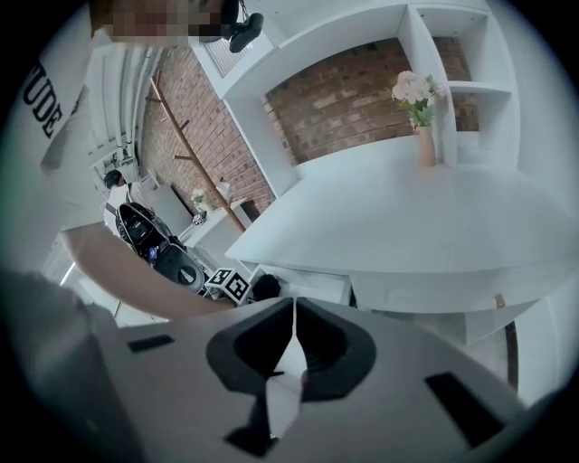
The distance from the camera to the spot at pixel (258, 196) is 113.9 cm.
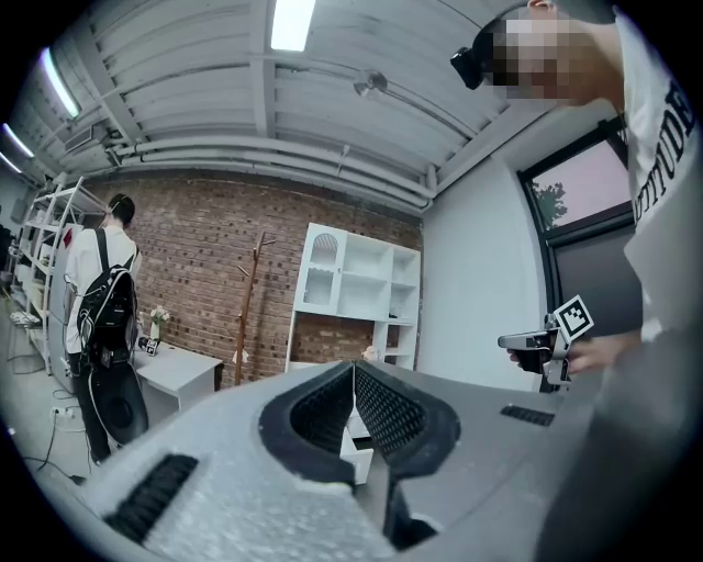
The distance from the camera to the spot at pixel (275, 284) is 135.0 cm.
